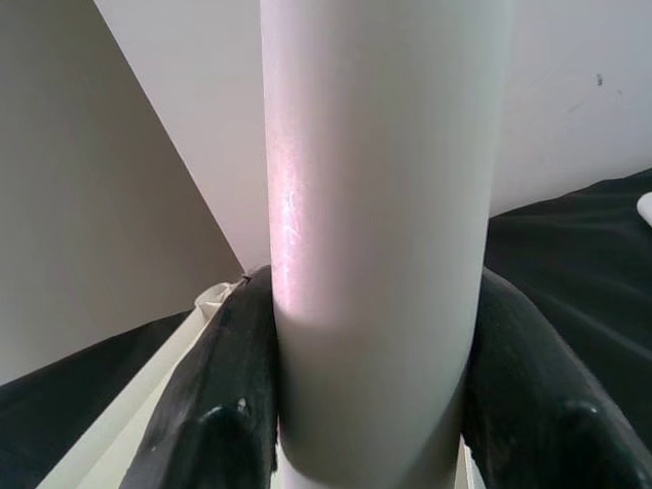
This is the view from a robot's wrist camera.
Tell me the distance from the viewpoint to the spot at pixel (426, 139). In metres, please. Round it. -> 0.06 m
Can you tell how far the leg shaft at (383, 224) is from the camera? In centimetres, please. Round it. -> 6 cm
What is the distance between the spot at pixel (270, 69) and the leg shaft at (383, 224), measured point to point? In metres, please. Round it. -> 0.03 m
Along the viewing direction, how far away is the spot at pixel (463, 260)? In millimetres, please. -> 63 mm
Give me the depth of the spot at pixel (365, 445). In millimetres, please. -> 67 mm
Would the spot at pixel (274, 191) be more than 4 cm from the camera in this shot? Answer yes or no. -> Yes
